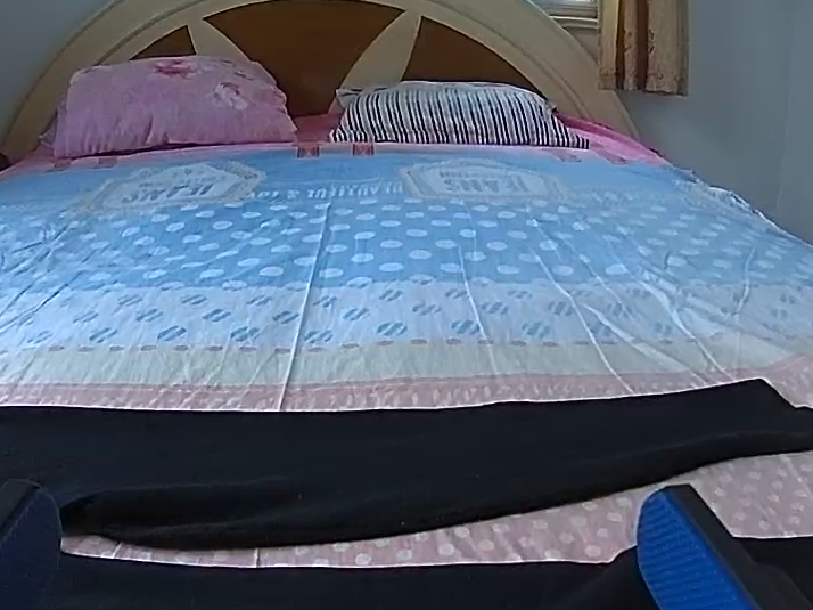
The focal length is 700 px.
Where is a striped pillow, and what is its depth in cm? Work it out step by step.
Pixel: (404, 110)
Edges: (341, 110), (556, 115)
Span in pixels = √((556 − 341)² + (115 − 110)²) = 215 px
True span ≈ 53.9 cm
Depth = focal length × true span / span in pixels = 700 × 53.9 / 215 = 175.5 cm
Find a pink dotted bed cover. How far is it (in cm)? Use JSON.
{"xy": [315, 275], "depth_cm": 86.1}
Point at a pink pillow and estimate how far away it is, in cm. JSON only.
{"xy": [164, 99], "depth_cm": 157.2}
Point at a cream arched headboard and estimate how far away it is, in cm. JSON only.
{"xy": [335, 13], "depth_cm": 188.6}
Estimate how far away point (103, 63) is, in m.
1.93
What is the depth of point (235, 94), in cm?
160.9
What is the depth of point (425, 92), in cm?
175.8
